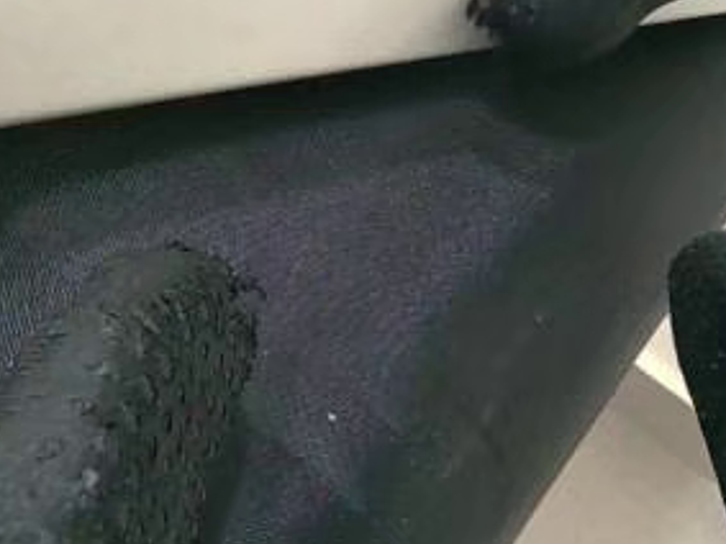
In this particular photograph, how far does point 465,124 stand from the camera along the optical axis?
0.170m

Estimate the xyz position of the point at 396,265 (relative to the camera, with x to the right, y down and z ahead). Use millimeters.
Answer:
(5, -1, 149)

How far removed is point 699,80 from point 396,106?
0.234ft

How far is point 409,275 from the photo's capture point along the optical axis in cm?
14.9

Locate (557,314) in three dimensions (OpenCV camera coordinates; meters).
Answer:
(0.030, 0.006, 0.161)

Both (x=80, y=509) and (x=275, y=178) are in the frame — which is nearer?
(x=80, y=509)

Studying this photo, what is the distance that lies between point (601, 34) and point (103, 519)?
108 mm

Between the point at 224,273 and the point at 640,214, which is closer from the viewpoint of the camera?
the point at 224,273

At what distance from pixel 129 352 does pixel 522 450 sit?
8.9cm

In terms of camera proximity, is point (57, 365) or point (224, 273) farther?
point (224, 273)

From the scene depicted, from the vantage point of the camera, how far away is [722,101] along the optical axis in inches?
8.09

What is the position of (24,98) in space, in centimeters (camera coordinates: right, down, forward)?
(-4.5, -2.3, 13.7)

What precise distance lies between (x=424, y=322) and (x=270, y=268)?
0.074 ft

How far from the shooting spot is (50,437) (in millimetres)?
65

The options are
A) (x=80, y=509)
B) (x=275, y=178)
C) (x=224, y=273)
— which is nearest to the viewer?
(x=80, y=509)

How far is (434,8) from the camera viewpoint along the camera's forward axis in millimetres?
153

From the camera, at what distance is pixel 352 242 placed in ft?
0.487

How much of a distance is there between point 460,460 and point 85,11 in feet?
0.241

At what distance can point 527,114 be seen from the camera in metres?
0.177

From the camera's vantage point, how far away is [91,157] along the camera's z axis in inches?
5.44

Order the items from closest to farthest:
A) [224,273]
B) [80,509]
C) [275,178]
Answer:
[80,509]
[224,273]
[275,178]

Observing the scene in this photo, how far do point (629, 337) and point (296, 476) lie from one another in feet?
0.252

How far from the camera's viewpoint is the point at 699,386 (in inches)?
3.73
